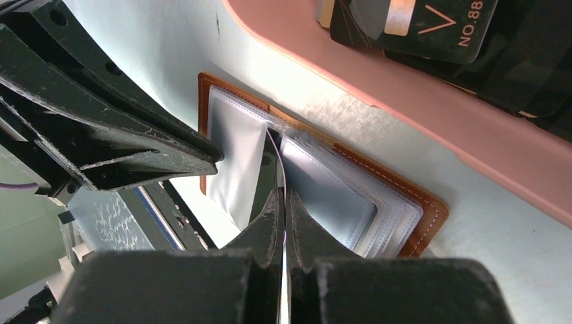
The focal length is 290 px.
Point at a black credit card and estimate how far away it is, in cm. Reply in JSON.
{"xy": [434, 30], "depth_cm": 8.7}
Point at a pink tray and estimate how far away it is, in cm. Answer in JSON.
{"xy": [509, 150], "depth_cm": 7.5}
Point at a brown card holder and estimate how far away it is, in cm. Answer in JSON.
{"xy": [436, 210], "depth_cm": 11.9}
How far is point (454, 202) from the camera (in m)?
0.116
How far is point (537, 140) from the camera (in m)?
0.083
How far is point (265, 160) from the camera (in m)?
0.167
